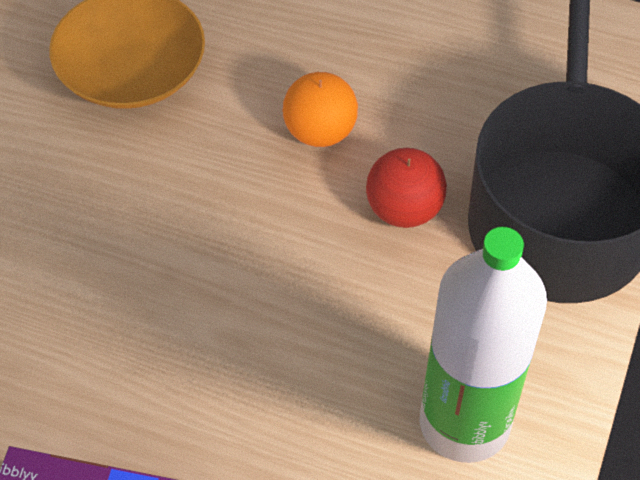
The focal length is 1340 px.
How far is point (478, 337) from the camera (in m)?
1.073
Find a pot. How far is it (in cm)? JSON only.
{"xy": [564, 178], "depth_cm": 144.6}
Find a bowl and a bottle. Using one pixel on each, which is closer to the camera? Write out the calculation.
Bowl: at (127, 50), depth ≈ 154.3 cm
Bottle: at (481, 349), depth ≈ 108.5 cm
Compare the depths: 108.5 < 154.3
Closer to the camera: bottle
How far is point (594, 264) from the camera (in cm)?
130.0
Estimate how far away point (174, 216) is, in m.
1.421
